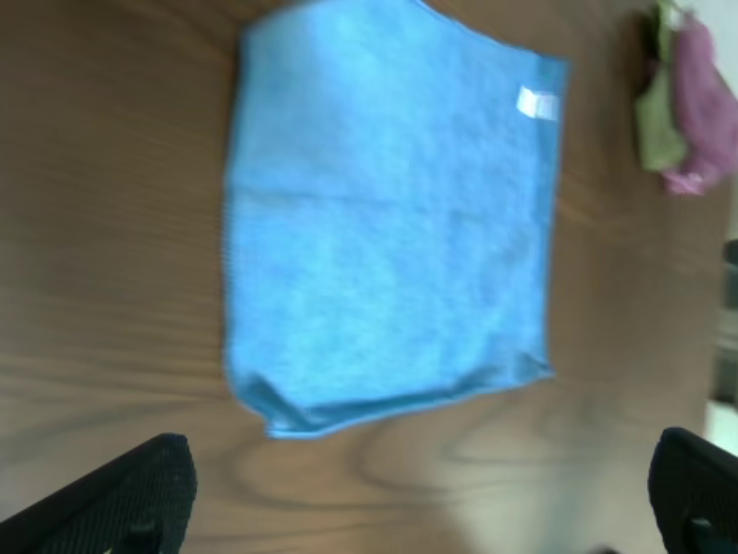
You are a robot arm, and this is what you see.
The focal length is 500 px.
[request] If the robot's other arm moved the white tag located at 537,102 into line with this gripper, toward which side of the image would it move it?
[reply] left
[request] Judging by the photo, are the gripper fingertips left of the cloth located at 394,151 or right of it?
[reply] right
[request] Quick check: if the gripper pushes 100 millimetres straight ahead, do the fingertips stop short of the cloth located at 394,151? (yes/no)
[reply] yes
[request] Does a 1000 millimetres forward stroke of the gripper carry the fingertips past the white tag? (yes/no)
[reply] yes
